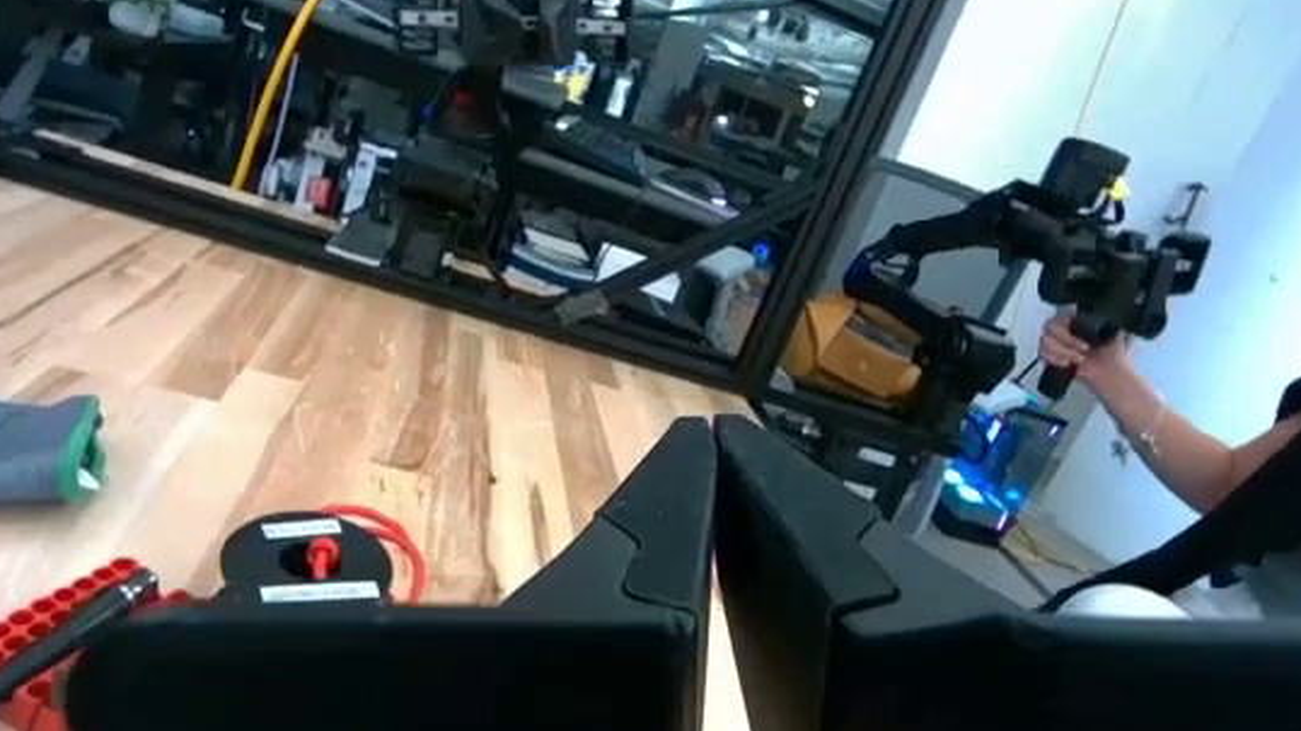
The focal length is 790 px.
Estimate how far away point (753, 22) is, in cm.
337.9
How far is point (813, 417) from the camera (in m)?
0.870
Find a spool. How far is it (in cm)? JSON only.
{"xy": [264, 553], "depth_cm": 31.7}
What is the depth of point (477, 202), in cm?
73.0
